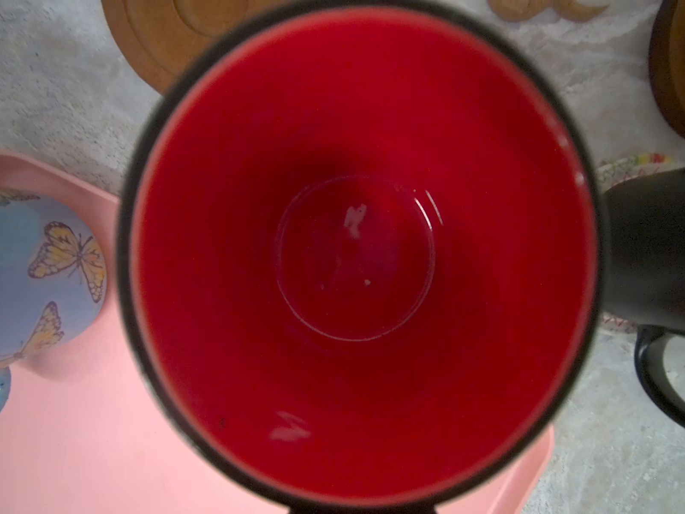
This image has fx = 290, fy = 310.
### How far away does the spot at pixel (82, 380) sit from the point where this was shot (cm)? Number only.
18.9

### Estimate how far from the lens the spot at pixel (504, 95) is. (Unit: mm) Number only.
55

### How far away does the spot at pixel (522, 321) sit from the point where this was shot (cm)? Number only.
6.6

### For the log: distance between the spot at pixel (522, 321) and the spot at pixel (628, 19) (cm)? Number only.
21.4

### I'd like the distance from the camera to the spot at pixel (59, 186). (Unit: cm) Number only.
17.4

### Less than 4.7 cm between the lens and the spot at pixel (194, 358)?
no

